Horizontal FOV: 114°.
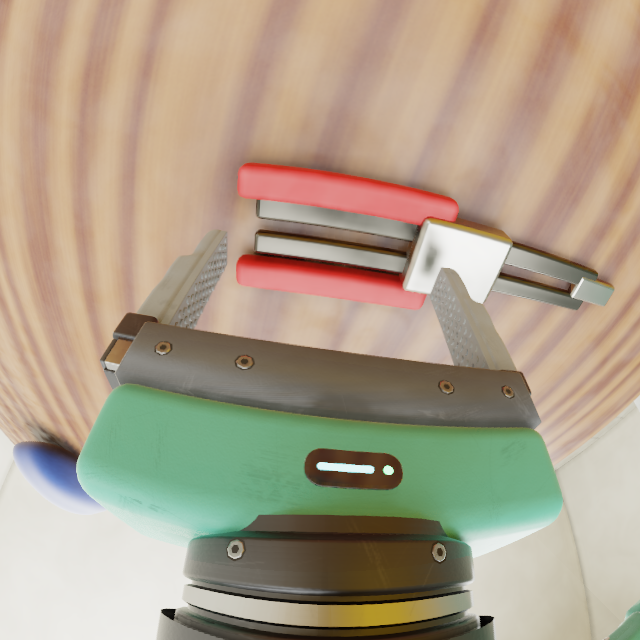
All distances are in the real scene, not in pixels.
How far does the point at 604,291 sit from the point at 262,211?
26.1 centimetres

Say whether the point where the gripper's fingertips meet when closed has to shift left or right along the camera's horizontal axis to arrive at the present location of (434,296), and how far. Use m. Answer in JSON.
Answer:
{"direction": "right", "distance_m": 0.053}

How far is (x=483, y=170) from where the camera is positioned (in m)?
0.151

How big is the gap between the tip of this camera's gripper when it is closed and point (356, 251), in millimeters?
25

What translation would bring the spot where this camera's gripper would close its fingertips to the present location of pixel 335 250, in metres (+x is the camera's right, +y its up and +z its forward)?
(0.001, 0.011, 0.019)

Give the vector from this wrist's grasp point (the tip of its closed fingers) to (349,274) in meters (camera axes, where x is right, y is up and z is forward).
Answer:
(0.010, -0.002, 0.026)

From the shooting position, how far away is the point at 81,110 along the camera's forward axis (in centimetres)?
12.6

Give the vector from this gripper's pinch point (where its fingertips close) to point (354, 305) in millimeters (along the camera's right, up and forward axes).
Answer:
(16, -19, 54)

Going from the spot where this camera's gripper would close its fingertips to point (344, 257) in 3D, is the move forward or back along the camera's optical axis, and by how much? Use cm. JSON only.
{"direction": "forward", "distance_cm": 2.1}

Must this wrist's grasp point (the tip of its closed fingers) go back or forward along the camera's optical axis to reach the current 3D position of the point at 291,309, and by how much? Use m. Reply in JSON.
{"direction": "forward", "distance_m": 0.058}

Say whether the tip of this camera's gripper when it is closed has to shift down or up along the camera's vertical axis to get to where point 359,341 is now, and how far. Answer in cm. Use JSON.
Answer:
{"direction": "down", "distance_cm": 4.5}

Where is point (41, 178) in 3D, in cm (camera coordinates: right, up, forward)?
(-19.7, 10.0, 15.0)

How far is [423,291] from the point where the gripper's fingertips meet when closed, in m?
0.060

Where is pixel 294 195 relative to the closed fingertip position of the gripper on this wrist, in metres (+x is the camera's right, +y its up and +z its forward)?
(-0.020, 0.034, -0.008)

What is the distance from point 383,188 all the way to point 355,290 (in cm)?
6.4

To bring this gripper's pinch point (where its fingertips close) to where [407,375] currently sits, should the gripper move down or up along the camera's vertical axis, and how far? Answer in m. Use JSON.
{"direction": "down", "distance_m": 0.043}

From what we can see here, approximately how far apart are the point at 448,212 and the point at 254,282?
4.67 inches

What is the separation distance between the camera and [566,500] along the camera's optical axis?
2.003m

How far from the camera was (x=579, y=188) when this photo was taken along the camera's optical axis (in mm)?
147

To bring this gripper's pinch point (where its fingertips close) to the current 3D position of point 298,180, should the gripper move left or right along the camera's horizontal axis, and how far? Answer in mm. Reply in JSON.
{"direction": "left", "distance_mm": 18}
